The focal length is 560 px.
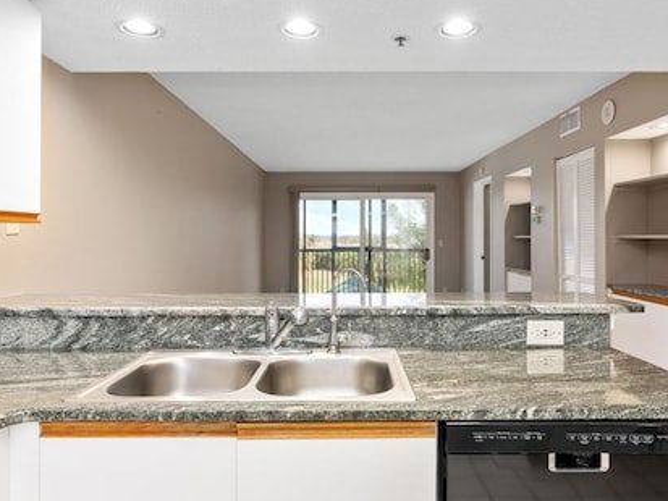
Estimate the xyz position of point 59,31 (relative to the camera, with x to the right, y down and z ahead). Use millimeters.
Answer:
(-1092, -873, 2273)

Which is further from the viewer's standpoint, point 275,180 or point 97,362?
point 275,180

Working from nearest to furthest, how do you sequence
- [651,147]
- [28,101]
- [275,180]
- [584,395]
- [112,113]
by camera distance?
[584,395]
[28,101]
[112,113]
[651,147]
[275,180]

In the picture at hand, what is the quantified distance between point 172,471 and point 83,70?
2.14 m

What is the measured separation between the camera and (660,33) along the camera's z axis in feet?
7.26

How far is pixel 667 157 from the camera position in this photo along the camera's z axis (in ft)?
12.8

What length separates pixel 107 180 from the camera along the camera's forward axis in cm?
322

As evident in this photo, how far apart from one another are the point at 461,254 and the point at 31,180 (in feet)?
26.2

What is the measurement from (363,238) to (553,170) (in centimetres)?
467

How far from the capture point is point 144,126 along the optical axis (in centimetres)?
373

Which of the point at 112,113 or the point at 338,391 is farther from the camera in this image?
the point at 112,113

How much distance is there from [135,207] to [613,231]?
332 centimetres

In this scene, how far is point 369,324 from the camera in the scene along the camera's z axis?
2.11m

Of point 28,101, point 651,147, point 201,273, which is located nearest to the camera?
point 28,101

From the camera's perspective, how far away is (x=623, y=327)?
3820mm

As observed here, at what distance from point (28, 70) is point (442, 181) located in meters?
7.88

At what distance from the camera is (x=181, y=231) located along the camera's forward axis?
177 inches

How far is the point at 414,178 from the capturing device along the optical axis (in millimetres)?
9262

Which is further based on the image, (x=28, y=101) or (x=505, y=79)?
(x=505, y=79)

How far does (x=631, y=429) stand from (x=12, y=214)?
1.91 m

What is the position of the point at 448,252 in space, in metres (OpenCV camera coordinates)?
(1.94, 0.04, 9.36)

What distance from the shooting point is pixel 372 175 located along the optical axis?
9.23 m

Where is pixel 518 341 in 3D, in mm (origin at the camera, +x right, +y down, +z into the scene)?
(698, 345, 2098)
